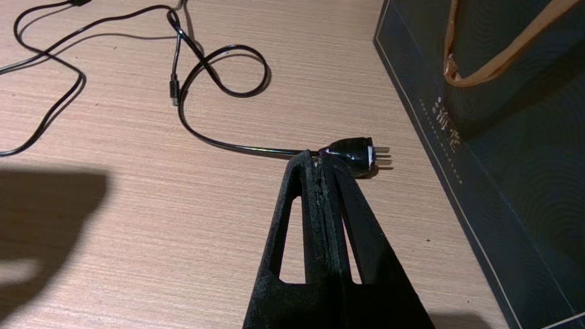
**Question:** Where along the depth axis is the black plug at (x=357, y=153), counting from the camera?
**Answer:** It's roughly 33.0 cm from the lens.

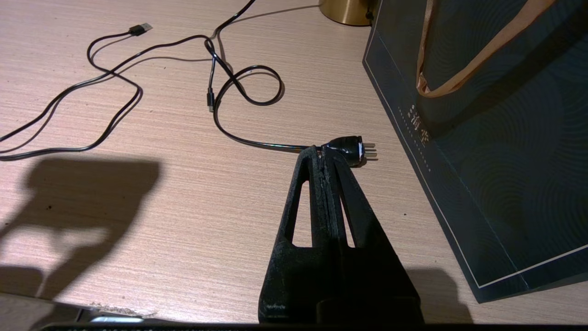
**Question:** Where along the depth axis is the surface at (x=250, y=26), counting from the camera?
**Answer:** It's roughly 47.7 cm from the lens.

